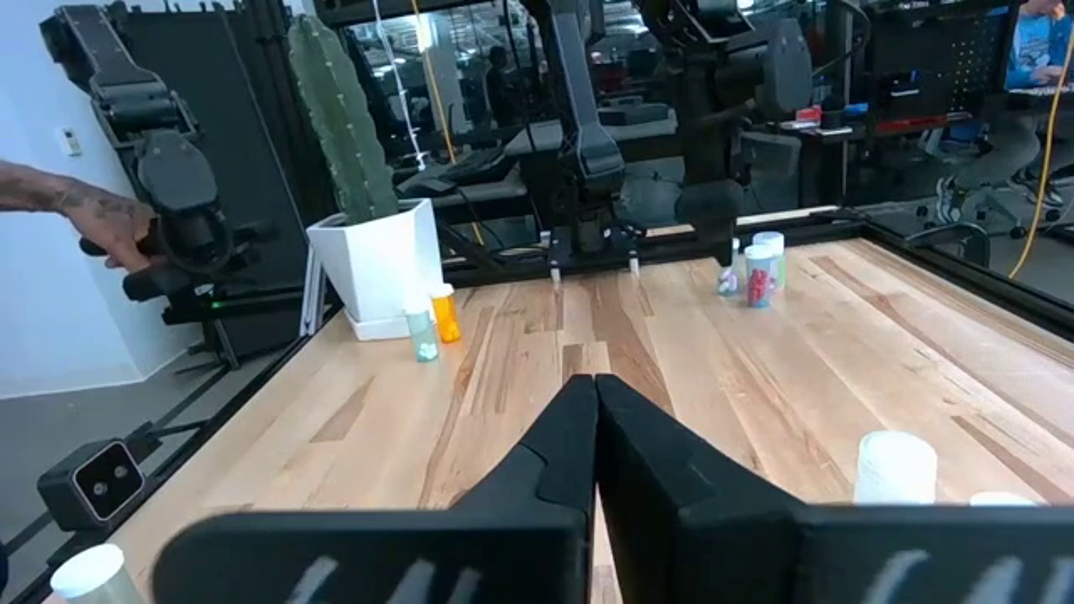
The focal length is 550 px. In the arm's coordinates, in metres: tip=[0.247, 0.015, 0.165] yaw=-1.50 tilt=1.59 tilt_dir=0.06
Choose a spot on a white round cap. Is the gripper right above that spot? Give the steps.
White round cap: at (88, 571)
Going straight down, the gripper lands: below the image
Gap right in the image: about -0.242 m
Gap up in the image: about 0.097 m
Image right, in the arm's axes = (cos(yaw), sin(yaw)) = (cos(-1.50), sin(-1.50)) = (0.071, -0.997)
Image up, in the arm's axes = (-sin(yaw), cos(yaw)) = (0.997, 0.071)
Move = gap right * image right + gap up * image up = -0.242 * (0.071, -0.997) + 0.097 * (0.997, 0.071) = (0.080, 0.248) m
Goal = tip + move = (0.247, 0.015) + (0.080, 0.248) = (0.327, 0.263) m
Length of the move = sqrt(0.080^2 + 0.248^2) = 0.261 m
Lined up (within 0.02 m)? 0.261 >= 0.02, so no
